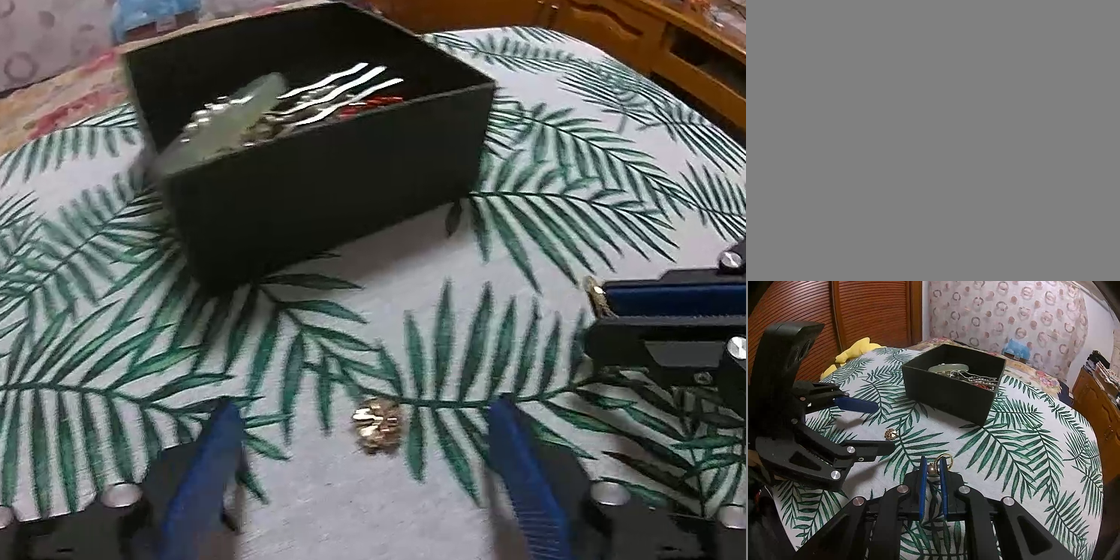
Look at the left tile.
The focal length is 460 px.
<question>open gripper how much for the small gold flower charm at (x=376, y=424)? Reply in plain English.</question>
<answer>Somewhere near 0.6 inches.</answer>
